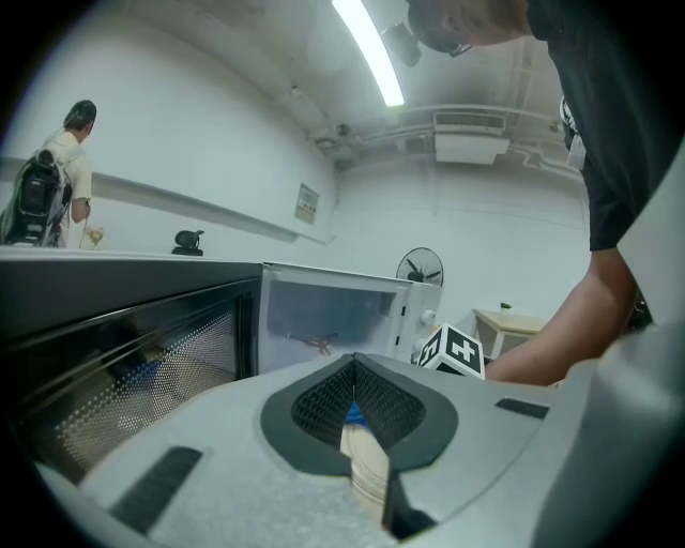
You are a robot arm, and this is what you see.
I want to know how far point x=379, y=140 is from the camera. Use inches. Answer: Roughly 82.8 in.
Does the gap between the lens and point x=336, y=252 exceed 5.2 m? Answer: no
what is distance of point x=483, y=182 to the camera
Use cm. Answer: The depth is 180.6 cm.
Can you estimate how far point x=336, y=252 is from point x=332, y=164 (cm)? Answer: Just about 169.4 cm.
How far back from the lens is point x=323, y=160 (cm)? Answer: Somewhere near 250.9 cm.
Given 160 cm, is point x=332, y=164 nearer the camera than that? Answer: no
